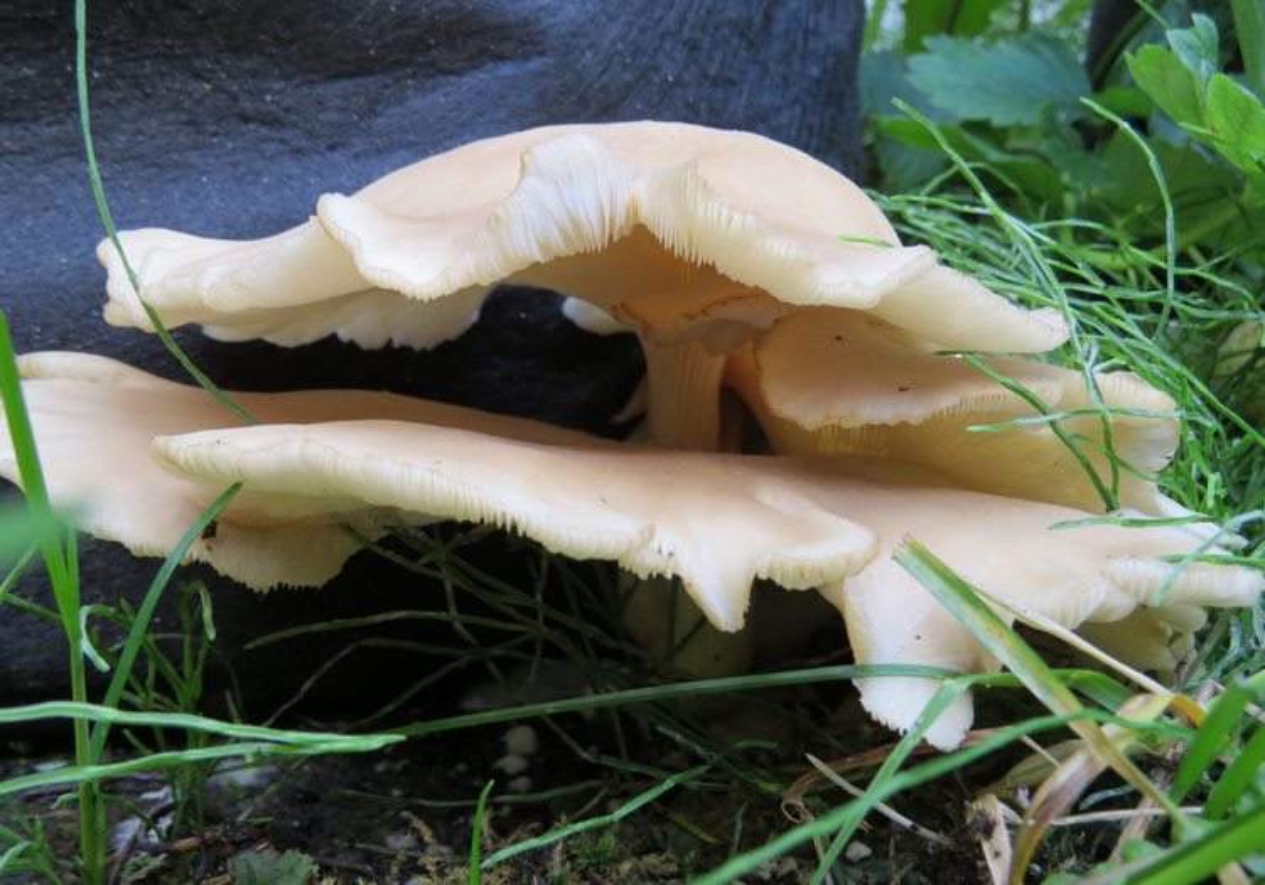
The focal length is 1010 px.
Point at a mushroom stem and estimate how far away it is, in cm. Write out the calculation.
Location: (683, 395)
Edge pixels: (677, 344), (690, 450)
Apparent size = sqrt((690 - 677)**2 + (450 - 344)**2) = 107 px
True size ~ 2.0 cm
Distance = focal length * true size / apparent size = 1010 * 2.0 / 107 = 18.9 cm
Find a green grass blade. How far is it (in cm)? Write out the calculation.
Location: (1026, 673)
Edge pixels: (911, 538), (1184, 828)
Apparent size = sqrt((1184 - 911)**2 + (828 - 538)**2) = 398 px
True size ~ 4.8 cm
Distance = focal length * true size / apparent size = 1010 * 4.8 / 398 = 12.2 cm
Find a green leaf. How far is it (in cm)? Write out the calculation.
Location: (1001, 78)
Edge pixels: (909, 73), (1088, 83)
Apparent size = sqrt((1088 - 909)**2 + (83 - 73)**2) = 179 px
True size ~ 4.9 cm
Distance = focal length * true size / apparent size = 1010 * 4.9 / 179 = 27.6 cm
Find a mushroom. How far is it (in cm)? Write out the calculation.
Location: (584, 243)
Edge pixels: (98, 250), (1063, 324)
Apparent size = sqrt((1063 - 98)**2 + (324 - 250)**2) = 968 px
True size ~ 14.0 cm
Distance = focal length * true size / apparent size = 1010 * 14.0 / 968 = 14.6 cm
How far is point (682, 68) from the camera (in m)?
0.242
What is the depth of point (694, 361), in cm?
18.5
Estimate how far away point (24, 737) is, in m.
0.196
